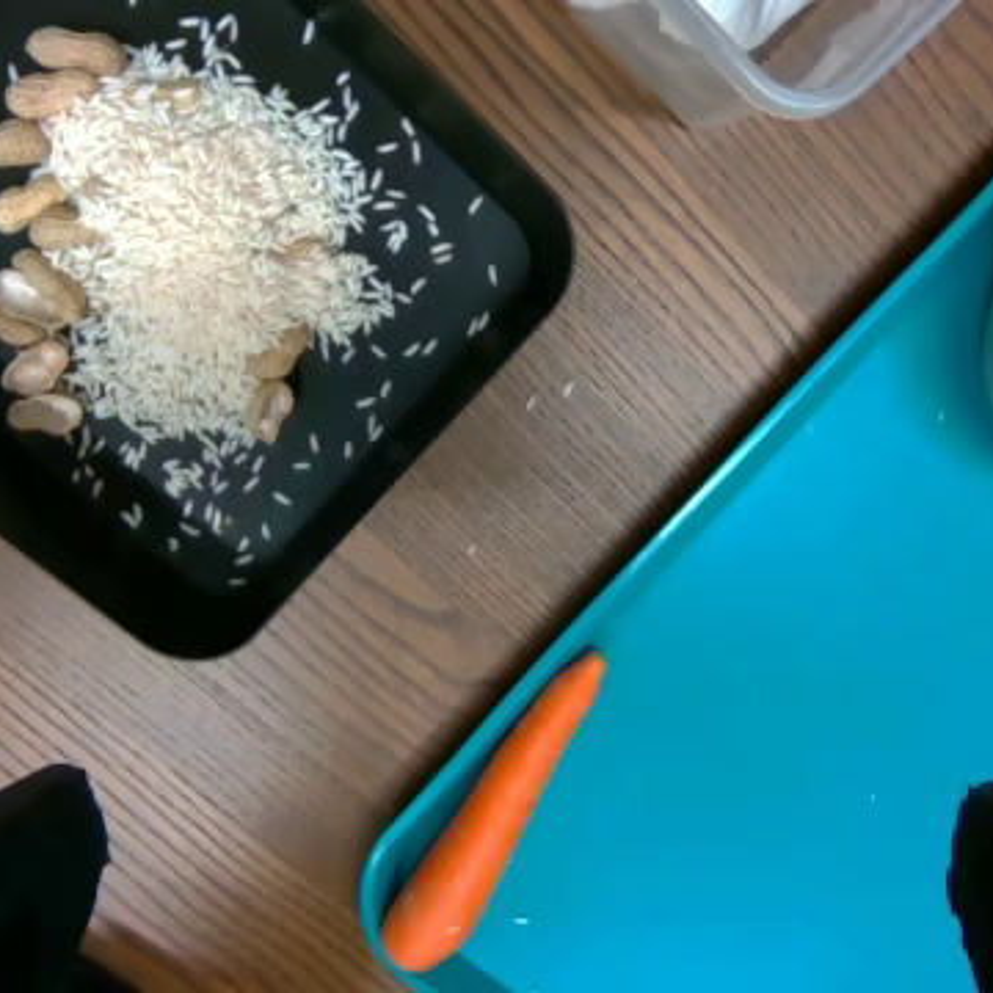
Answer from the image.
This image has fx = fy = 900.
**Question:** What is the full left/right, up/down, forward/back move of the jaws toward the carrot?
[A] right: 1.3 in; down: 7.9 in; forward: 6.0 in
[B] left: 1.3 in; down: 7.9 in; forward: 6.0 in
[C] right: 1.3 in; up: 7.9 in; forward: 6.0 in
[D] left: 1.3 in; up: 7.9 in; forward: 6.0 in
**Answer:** B

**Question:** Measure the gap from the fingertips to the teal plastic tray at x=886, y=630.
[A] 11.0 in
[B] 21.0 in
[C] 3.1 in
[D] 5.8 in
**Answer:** A

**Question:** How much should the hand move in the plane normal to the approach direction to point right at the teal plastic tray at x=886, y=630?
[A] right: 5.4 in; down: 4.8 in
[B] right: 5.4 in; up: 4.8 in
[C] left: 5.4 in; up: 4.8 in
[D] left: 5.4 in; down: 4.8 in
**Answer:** A

